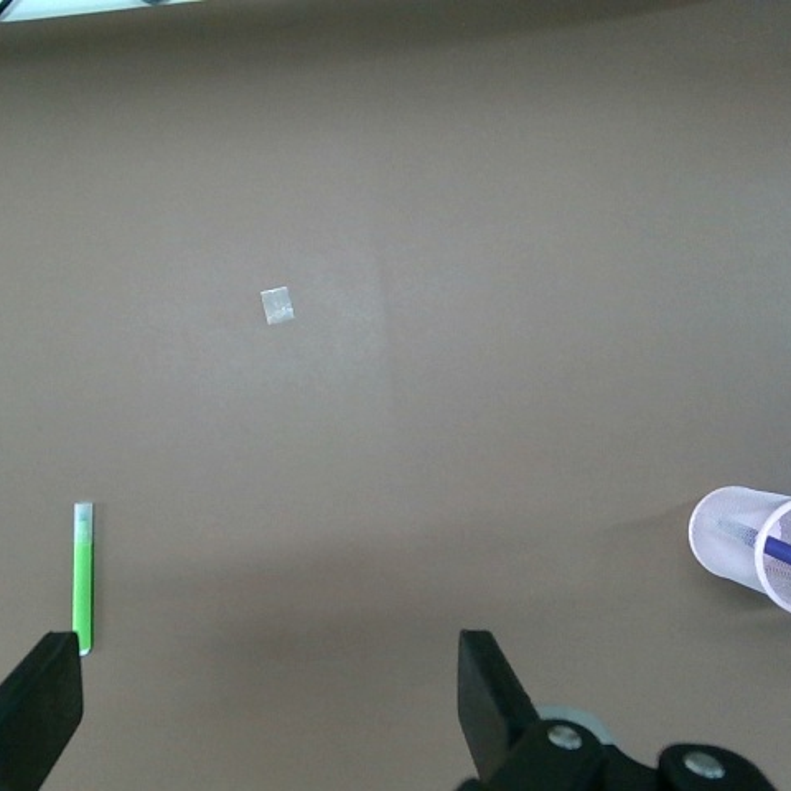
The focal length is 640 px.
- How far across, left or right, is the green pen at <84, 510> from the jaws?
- Left: 7.5 inches.
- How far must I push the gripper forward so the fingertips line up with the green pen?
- 15.6 inches.
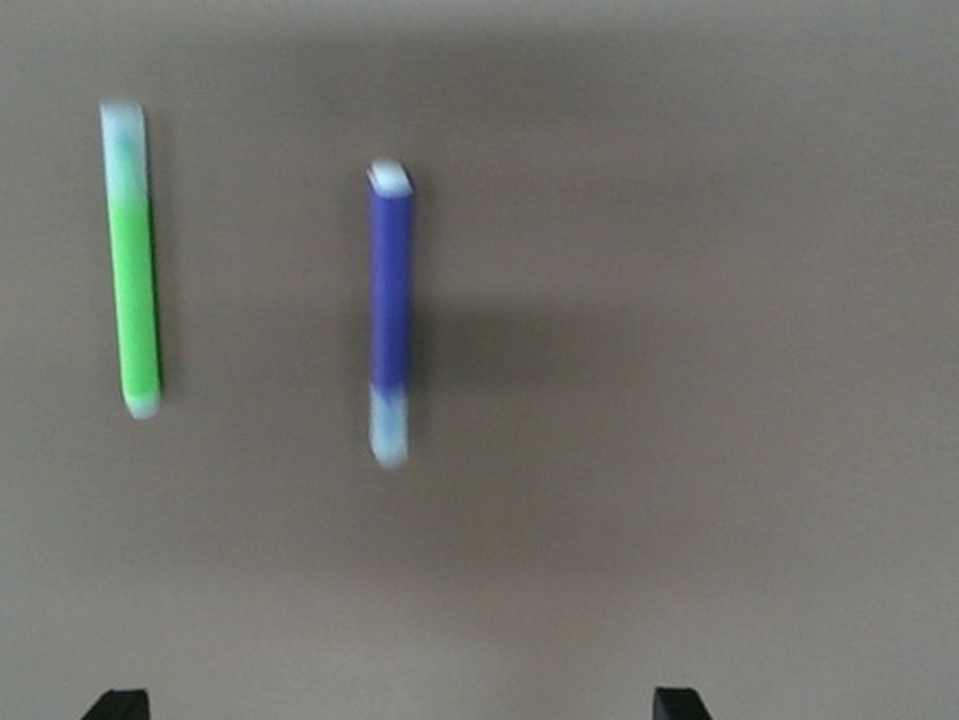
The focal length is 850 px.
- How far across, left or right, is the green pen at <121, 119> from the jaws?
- Left: 4.7 inches.
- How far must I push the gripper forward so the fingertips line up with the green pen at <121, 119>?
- 6.9 inches.
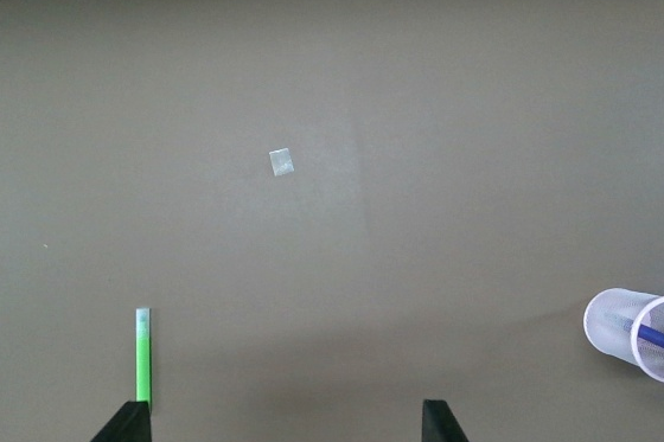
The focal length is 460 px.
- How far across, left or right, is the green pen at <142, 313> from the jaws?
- Left: 7.9 inches.
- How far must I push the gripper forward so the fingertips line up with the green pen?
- 15.3 inches.
